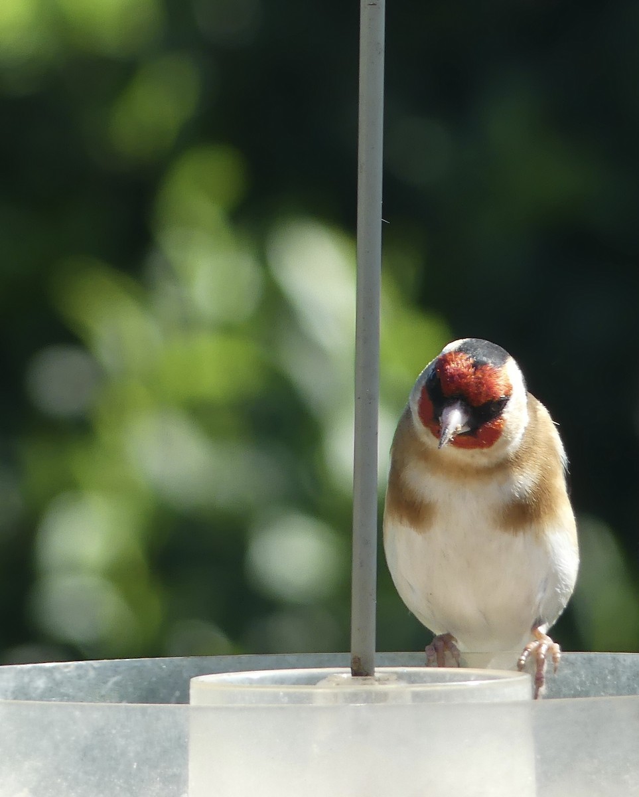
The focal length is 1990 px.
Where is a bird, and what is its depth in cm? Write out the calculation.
Location: (479, 510)
Edge pixels: (463, 338), (536, 695)
Span in pixels = √((536 − 463)² + (695 − 338)²) = 364 px
Physical span ≈ 10.0 cm
Depth = focal length × physical span / span in pixels = 1990 × 10.0 / 364 = 54.7 cm
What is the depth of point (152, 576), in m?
0.692
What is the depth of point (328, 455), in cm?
68.6
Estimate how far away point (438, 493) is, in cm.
54.6
